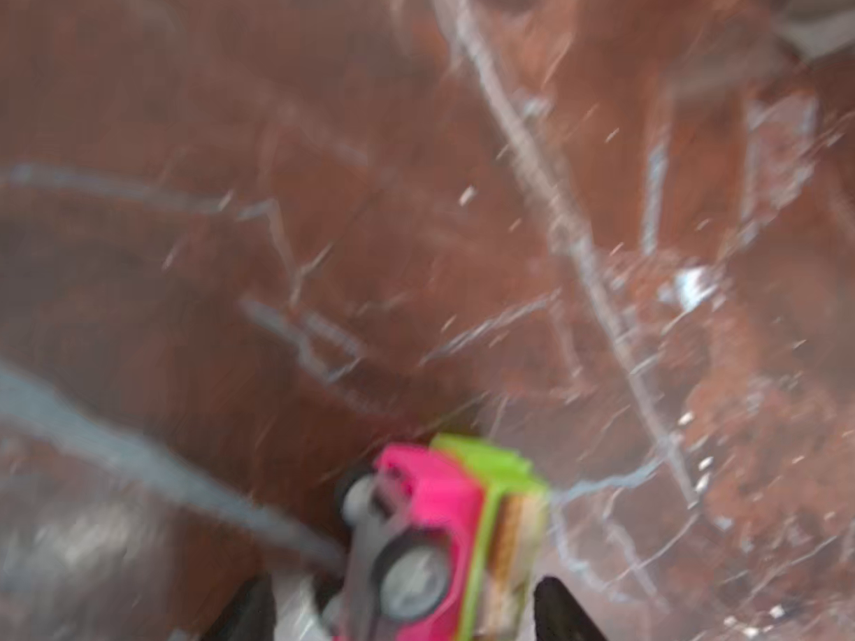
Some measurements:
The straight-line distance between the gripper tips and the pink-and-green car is 2.9 centimetres.
